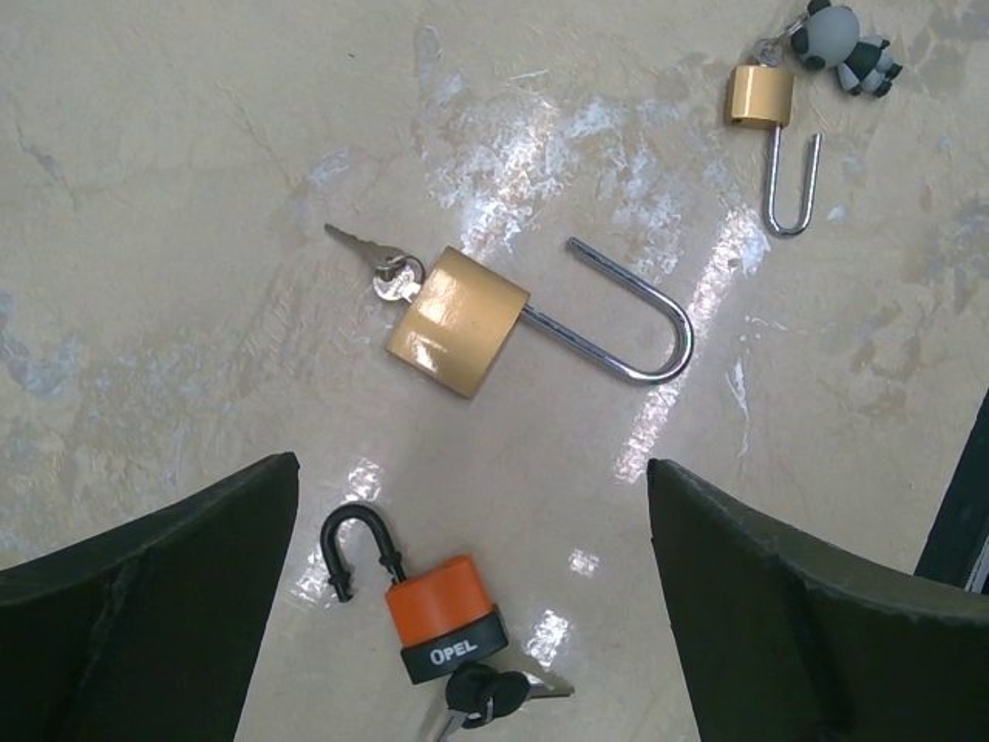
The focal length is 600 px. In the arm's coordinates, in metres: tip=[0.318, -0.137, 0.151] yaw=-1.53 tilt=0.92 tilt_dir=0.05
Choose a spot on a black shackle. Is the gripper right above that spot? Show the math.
Black shackle: at (351, 510)
Spot straight below the gripper: (483, 451)
Gap right in the picture ≈ -0.060 m
Gap up in the picture ≈ -0.028 m
Picture right, in the arm's axes = (cos(yaw), sin(yaw)) = (cos(-1.53), sin(-1.53)) = (0.041, -0.999)
Picture up, in the arm's axes = (-sin(yaw), cos(yaw)) = (0.999, 0.041)
Move = gap right × picture right + gap up × picture up = -0.060 × (0.041, -0.999) + (-0.028) × (0.999, 0.041) = (-0.030, 0.059) m
Target = tip + move = (0.318, -0.137) + (-0.030, 0.059) = (0.288, -0.078) m
Distance to move = √((-0.030)² + 0.059²) = 0.066 m
Lined up (within 0.02 m)? 0.066 ≥ 0.02, so no
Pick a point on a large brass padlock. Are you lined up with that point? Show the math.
Large brass padlock: at (458, 323)
Spot straight below the gripper: (483, 451)
Gap right in the picture ≈ -0.012 m
Gap up in the picture ≈ 0.058 m
Picture right, in the arm's axes = (cos(yaw), sin(yaw)) = (cos(-1.53), sin(-1.53)) = (0.041, -0.999)
Picture up, in the arm's axes = (-sin(yaw), cos(yaw)) = (0.999, 0.041)
Move = gap right × picture right + gap up × picture up = -0.012 × (0.041, -0.999) + 0.058 × (0.999, 0.041) = (0.057, 0.014) m
Target = tip + move = (0.318, -0.137) + (0.057, 0.014) = (0.375, -0.123) m
Distance to move = √(0.057² + 0.014²) = 0.059 m
Lined up (within 0.02 m)? 0.059 ≥ 0.02, so no
